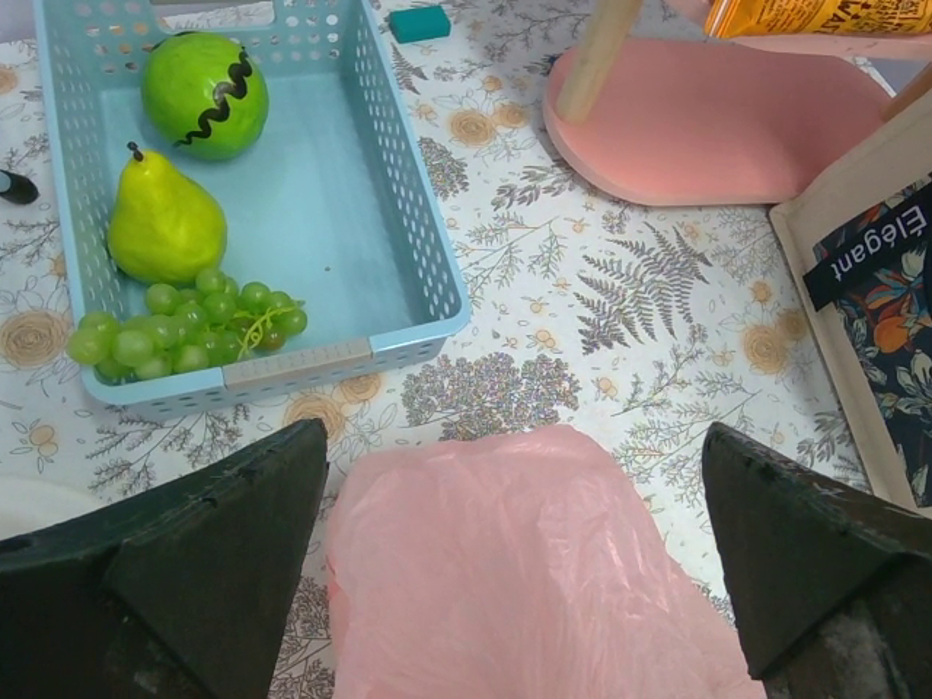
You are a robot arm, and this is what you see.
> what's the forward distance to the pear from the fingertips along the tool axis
21.7 cm from the fingertips.
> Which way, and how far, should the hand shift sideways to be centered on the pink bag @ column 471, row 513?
I'd say 1.7 cm to the left.
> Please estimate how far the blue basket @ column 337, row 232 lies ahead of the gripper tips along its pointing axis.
Estimated 29.1 cm.
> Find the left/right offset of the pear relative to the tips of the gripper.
Roughly 20.7 cm to the left for the pear.
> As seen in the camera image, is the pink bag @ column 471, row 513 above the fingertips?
No.
